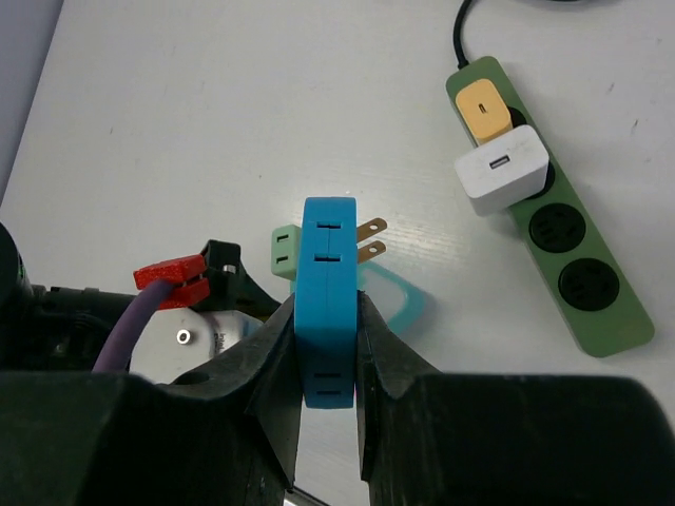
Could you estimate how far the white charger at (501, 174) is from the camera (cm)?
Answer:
26.2 cm or so.
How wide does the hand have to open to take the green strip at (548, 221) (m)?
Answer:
Roughly 0.047 m.
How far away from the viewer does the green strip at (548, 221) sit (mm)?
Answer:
Approximately 299 mm.
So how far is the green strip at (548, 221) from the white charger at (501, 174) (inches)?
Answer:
About 2.6 in.
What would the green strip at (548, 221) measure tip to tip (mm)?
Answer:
Estimated 117 mm.
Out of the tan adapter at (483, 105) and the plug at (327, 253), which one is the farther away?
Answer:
That would be the tan adapter.
